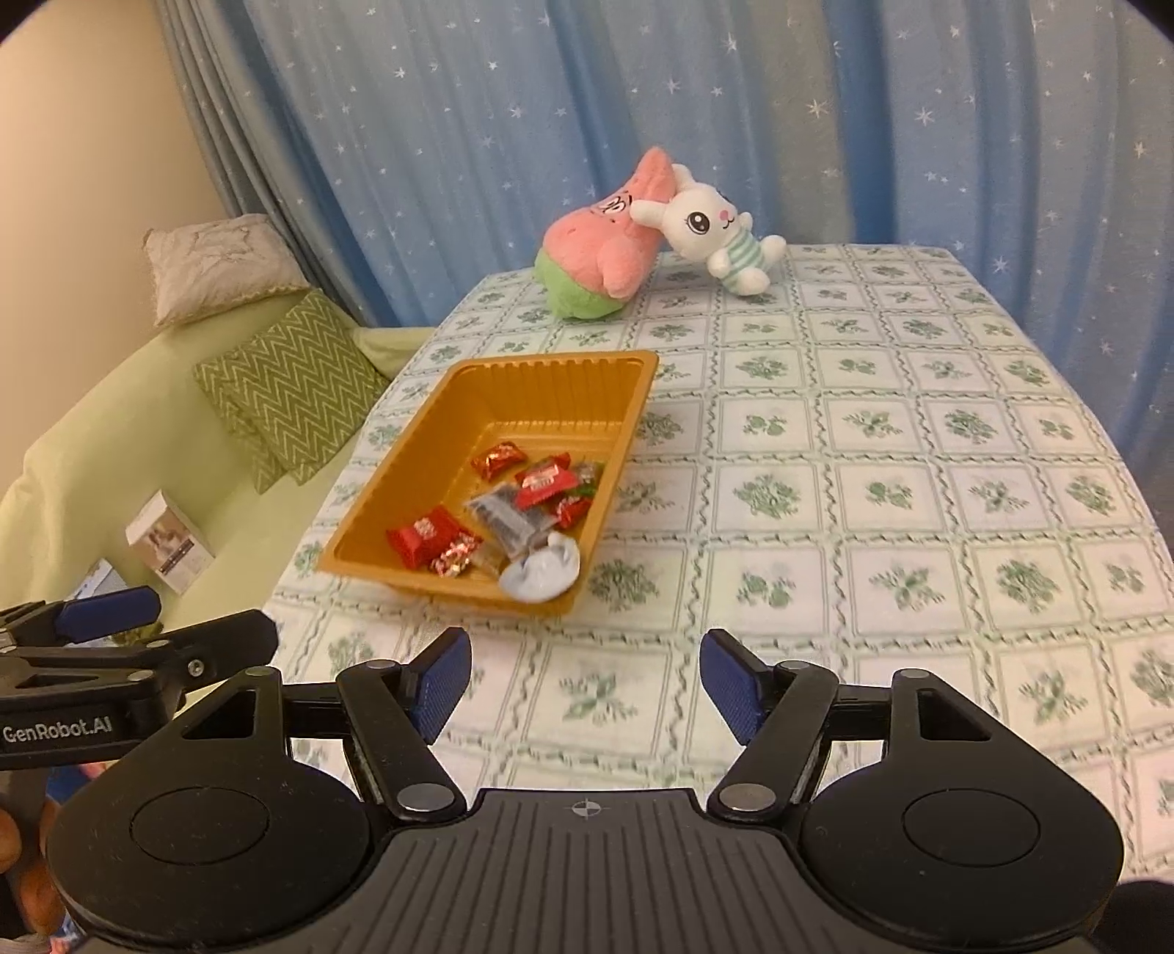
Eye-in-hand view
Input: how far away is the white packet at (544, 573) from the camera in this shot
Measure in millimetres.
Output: The white packet at (544, 573) sits about 309 mm away.
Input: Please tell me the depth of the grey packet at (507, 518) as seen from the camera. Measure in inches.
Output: 17 in.
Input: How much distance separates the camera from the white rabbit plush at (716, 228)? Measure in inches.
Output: The white rabbit plush at (716, 228) sits about 23 in away.
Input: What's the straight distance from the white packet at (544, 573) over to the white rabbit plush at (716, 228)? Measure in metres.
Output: My estimate is 0.50 m.
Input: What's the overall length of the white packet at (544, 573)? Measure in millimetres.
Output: My estimate is 49 mm.
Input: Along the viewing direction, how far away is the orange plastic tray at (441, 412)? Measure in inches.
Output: Its depth is about 20 in.
